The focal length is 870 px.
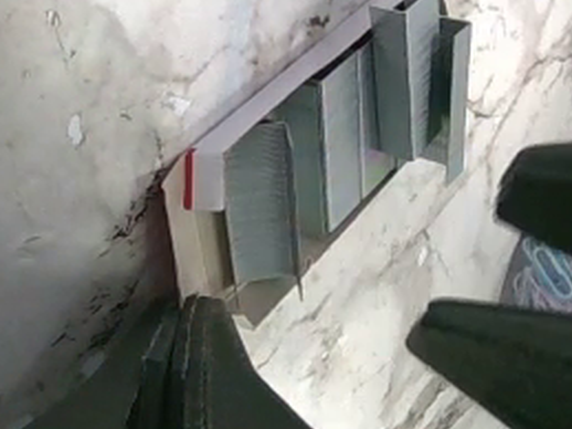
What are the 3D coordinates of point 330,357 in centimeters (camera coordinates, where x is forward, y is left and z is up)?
(22.3, -1.1, -3.6)

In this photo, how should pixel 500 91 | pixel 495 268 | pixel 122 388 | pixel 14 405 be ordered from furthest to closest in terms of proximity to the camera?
1. pixel 495 268
2. pixel 500 91
3. pixel 14 405
4. pixel 122 388

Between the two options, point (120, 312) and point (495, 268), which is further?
point (495, 268)

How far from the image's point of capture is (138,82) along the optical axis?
0.426 ft

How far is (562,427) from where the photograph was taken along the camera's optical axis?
11.1 cm

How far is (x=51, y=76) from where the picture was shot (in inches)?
4.52

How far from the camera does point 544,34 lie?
28.5 centimetres

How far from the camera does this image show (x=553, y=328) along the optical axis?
0.106 m

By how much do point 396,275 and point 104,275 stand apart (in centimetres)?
12.2

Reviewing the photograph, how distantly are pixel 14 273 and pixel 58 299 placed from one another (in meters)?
0.011

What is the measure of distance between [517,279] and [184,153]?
22.3 cm

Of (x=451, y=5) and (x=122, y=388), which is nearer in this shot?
(x=122, y=388)

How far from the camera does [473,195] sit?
10.90 inches

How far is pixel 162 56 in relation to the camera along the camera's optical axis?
0.132 meters

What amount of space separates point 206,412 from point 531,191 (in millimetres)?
64

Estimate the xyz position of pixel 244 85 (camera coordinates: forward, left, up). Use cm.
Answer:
(15.3, 0.8, 2.3)

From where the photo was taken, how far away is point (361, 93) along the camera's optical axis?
0.559ft

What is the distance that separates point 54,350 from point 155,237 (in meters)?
0.026

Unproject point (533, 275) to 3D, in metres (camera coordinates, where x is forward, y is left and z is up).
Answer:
(0.336, -0.093, -0.023)

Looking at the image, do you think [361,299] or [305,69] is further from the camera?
[361,299]

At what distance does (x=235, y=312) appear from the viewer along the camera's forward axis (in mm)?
164

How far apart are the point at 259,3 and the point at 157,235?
4.4cm

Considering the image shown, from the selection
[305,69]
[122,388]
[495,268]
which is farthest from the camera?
[495,268]
